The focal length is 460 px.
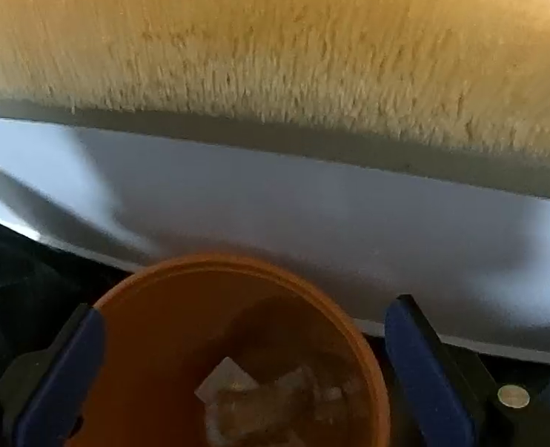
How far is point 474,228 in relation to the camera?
0.734 ft

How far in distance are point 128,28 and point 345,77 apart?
6.7cm

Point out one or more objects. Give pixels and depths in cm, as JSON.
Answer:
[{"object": "orange bin", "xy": [227, 427], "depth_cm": 42.9}]

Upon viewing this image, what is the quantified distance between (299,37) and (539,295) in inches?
10.25

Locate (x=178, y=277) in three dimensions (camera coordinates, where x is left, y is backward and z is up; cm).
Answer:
(7.2, -33.6, -4.1)

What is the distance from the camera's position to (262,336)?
0.433 meters

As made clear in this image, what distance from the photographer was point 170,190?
29.6cm

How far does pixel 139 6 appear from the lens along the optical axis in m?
0.119

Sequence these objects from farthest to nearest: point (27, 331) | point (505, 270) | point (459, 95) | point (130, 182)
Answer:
point (27, 331) > point (130, 182) > point (505, 270) > point (459, 95)

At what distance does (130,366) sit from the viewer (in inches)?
14.67

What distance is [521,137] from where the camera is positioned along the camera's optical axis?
4.17 inches

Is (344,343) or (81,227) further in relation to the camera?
(81,227)

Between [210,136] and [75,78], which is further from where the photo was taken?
[210,136]

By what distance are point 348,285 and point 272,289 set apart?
0.062 m

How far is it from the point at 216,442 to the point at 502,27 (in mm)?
444

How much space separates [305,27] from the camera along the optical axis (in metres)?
0.108

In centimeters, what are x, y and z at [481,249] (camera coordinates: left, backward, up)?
(-11.8, -24.2, -1.6)

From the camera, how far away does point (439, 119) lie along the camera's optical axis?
0.367 feet
